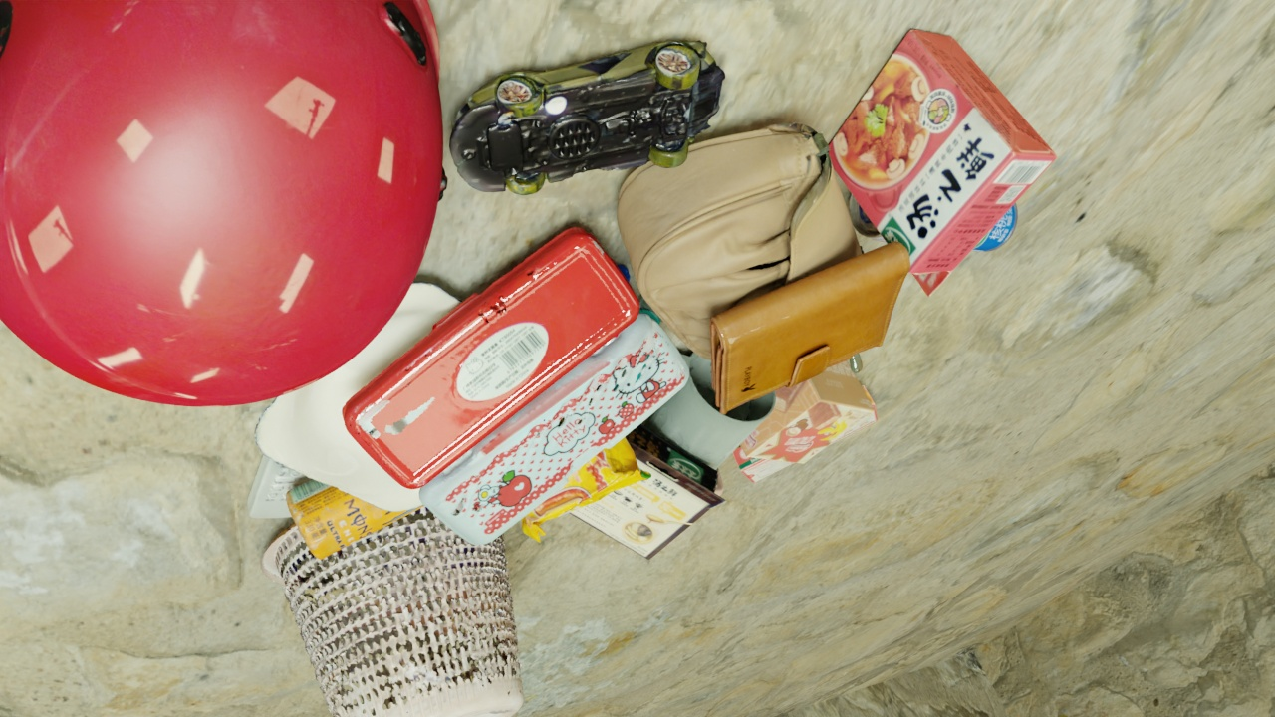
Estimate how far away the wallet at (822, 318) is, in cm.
60.4
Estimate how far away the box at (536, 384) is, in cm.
61.0
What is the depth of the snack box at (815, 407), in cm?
85.1
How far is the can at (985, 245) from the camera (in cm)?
69.0
